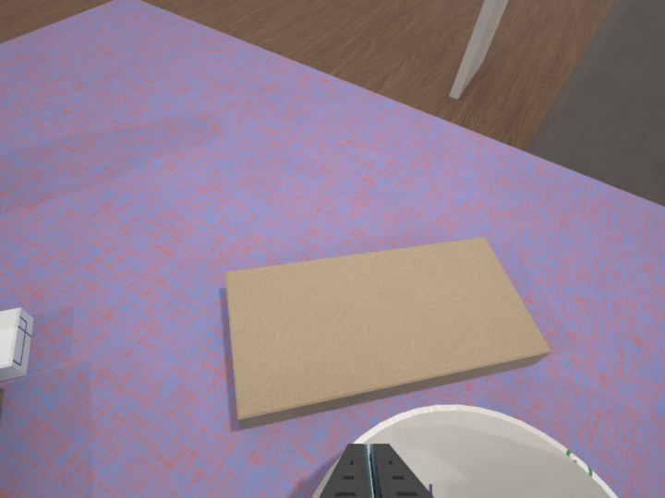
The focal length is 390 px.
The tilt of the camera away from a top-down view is 37 deg.
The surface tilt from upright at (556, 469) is 30 deg.
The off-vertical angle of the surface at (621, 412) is 90 deg.
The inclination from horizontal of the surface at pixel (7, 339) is 2 deg.
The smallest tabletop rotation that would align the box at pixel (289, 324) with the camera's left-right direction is 13 deg.
